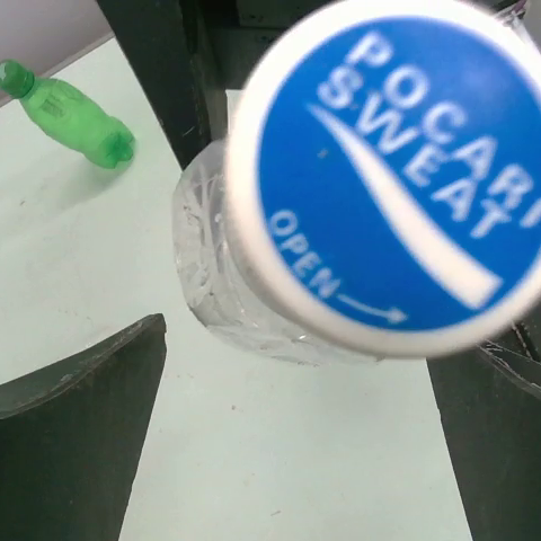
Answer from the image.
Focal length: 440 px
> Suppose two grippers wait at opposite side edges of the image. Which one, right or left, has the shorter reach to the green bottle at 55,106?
left
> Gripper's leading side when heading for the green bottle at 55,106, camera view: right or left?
left
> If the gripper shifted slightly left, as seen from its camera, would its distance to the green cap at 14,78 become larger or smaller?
smaller
